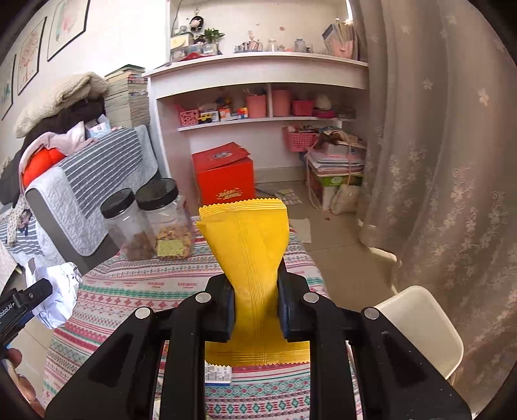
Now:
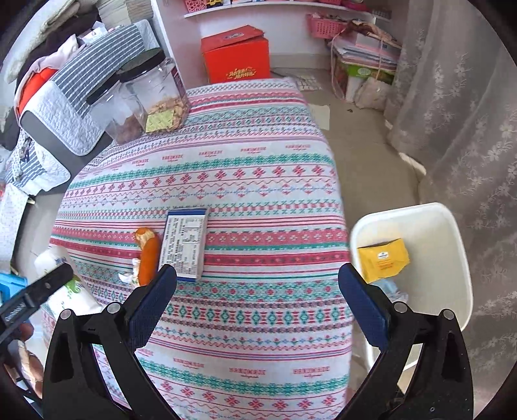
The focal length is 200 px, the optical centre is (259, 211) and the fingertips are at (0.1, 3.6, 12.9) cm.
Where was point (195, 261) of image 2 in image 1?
[227, 371]
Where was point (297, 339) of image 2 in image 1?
[304, 416]
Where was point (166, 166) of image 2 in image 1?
[182, 291]
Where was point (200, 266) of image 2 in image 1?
[230, 374]
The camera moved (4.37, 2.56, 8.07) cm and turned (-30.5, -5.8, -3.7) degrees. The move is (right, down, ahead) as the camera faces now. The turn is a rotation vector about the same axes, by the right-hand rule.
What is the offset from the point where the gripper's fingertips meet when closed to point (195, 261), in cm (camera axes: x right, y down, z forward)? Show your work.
Same point in image 1: (227, 371)
Lens distortion: too large to triangulate
Estimated depth ≈ 21.4 cm
Right of the camera ≈ -7.2 cm
Down from the camera ≈ 5.7 cm
Offset = (right, down, depth) - fingertips = (-7.2, 5.7, 21.4) - (0.1, 3.6, 12.9) = (-7.3, 2.1, 8.5) cm
Between the fingers? no
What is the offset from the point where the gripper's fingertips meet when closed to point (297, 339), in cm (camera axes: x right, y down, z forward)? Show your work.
Same point in image 1: (304, 416)
Lens distortion: too large to triangulate
Estimated depth ≈ 18.3 cm
Right of the camera ≈ 4.3 cm
Down from the camera ≈ 14.1 cm
Offset = (right, down, depth) - fingertips = (4.3, 14.1, 18.3) - (0.1, 3.6, 12.9) = (4.2, 10.5, 5.4) cm
Between the fingers? no
